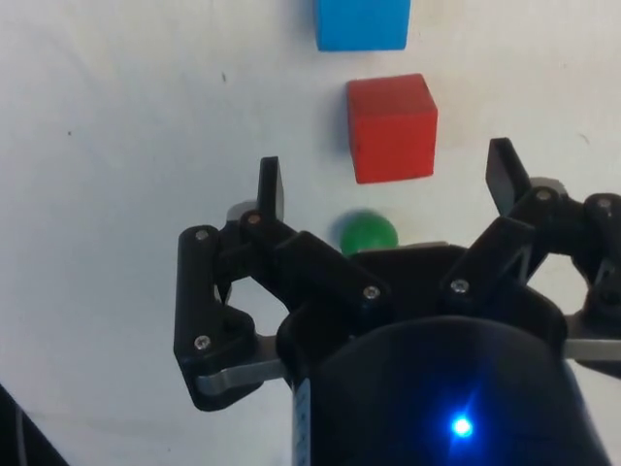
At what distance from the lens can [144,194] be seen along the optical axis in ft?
1.432

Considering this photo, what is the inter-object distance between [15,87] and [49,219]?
0.107m

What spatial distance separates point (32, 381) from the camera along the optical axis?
575 mm

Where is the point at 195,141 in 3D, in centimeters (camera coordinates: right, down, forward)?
(-8.1, -7.1, 40.9)

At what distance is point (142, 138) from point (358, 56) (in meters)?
0.156

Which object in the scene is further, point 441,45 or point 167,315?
point 167,315

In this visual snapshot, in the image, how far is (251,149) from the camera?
0.417 metres

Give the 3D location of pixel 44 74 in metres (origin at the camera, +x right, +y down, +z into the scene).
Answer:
(-0.168, -0.106, 0.372)

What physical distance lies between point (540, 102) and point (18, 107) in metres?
0.347

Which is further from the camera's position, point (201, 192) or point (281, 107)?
point (201, 192)

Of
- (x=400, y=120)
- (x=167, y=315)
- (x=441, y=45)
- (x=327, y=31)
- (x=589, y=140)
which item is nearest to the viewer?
(x=327, y=31)

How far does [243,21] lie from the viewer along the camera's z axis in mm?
357

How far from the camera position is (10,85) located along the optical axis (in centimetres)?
37.6

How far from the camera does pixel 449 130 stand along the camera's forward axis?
41.6cm

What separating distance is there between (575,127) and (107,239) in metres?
0.358

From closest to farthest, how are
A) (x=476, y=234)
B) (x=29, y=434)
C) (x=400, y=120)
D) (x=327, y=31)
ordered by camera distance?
(x=327, y=31), (x=400, y=120), (x=476, y=234), (x=29, y=434)

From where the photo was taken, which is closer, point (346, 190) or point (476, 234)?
point (346, 190)

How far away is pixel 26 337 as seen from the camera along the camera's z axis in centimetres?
53.3

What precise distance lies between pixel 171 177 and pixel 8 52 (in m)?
0.126

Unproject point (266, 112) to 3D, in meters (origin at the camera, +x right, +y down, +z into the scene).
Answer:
(-0.031, -0.089, 0.398)

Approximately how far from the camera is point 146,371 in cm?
57.6

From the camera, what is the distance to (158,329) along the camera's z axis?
536mm
